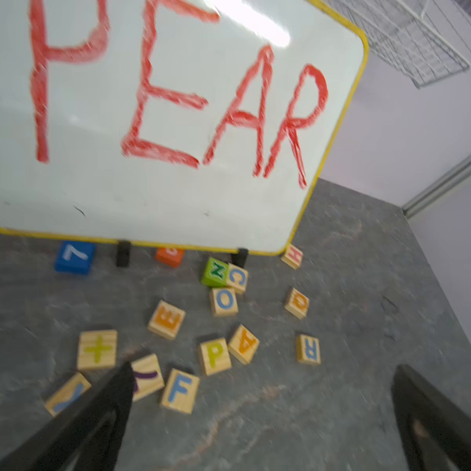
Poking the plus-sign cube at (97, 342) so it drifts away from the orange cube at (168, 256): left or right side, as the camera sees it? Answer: Right.
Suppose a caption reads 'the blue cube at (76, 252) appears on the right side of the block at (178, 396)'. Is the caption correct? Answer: No.
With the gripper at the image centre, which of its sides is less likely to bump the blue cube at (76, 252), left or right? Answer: Right.
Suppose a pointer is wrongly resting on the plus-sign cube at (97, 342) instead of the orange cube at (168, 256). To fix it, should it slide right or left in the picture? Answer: Right.
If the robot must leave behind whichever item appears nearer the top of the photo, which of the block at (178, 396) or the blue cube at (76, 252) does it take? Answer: The block.
